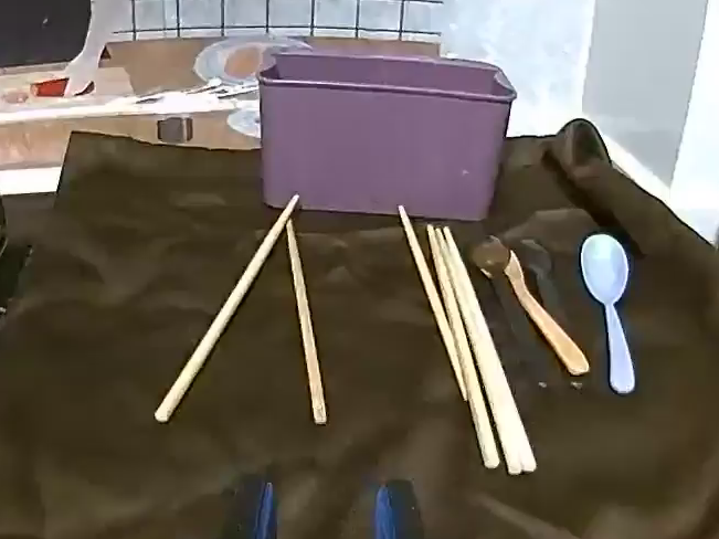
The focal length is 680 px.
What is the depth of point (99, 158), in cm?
55.5
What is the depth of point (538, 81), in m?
0.612
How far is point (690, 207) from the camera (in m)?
0.465
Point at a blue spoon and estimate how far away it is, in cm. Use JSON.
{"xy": [602, 253], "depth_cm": 45.0}
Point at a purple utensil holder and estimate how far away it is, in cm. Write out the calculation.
Location: (362, 133)
Endpoints: (262, 123), (501, 143)
Apparent span = √((501 − 262)² + (143 − 123)²) = 240 px
Physical span ≈ 17.7 cm
Depth = focal length × physical span / apparent span = 680 × 17.7 / 240 = 50.1 cm
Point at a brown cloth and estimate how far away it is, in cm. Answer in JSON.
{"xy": [663, 537], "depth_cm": 26.5}
